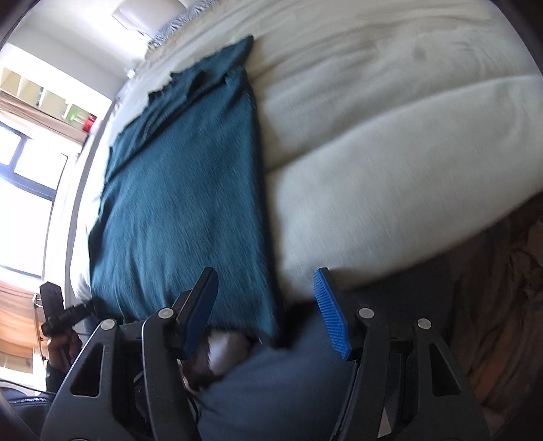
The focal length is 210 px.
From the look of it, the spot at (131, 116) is 21 inches from the camera.
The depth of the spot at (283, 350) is 6 inches.
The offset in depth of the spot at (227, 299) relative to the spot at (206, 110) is -4 inches.
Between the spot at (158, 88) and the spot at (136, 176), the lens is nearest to the spot at (136, 176).
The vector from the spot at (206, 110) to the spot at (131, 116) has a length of 19 inches.
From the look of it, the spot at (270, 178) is 8 inches from the camera.
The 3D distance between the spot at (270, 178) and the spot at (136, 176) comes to 12 inches.
